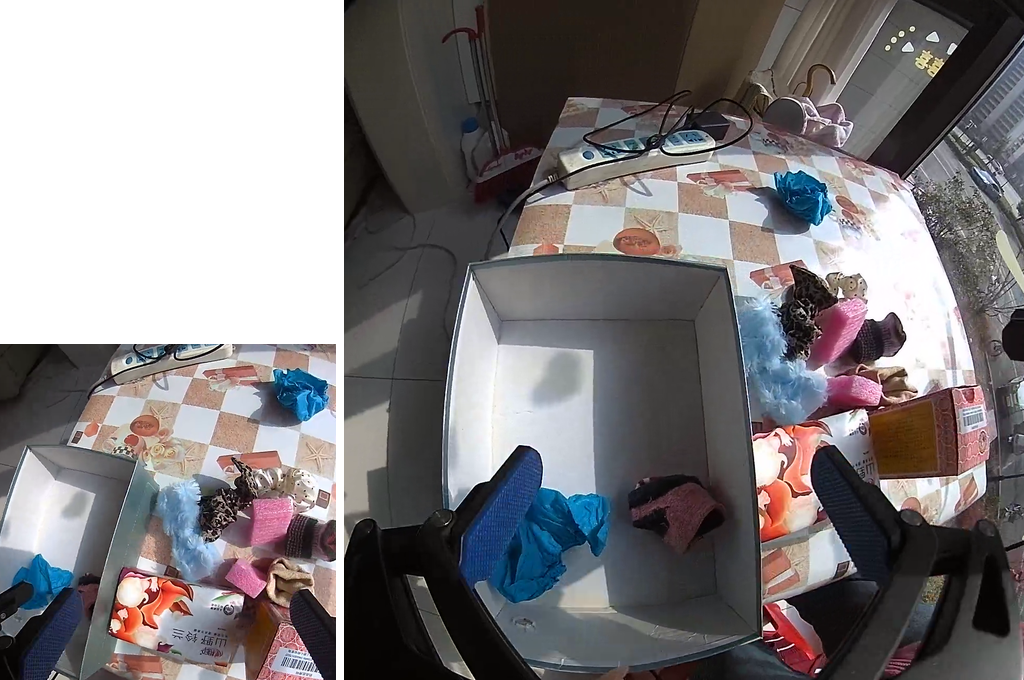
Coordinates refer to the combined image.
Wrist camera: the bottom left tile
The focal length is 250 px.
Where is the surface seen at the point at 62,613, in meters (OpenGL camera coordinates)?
(-0.046, -0.043, -0.095)

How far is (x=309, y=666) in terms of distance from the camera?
0.152 metres

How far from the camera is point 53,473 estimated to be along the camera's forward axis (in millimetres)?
416

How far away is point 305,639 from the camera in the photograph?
86 mm

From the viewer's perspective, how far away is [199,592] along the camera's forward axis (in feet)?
0.896

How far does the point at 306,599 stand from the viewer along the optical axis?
0.301 ft

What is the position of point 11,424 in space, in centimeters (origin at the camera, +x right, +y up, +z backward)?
(-101.7, 56.6, -131.8)

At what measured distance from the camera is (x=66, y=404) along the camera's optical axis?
3.948 ft

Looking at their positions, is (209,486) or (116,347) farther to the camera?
(116,347)

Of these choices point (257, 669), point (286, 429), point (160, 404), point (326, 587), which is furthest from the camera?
point (160, 404)

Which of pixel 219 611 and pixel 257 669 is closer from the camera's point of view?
pixel 257 669

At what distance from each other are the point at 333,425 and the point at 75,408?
1207mm

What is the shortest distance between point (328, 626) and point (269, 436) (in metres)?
0.332

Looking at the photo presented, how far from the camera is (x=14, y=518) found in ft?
1.139

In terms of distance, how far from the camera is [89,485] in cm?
40.3

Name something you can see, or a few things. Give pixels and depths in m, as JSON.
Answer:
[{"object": "tissue pack", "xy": [176, 624], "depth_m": 0.267}, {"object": "red carton", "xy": [292, 677], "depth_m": 0.154}]

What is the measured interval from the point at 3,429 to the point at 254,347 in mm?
1591

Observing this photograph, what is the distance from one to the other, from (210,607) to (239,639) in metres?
0.053
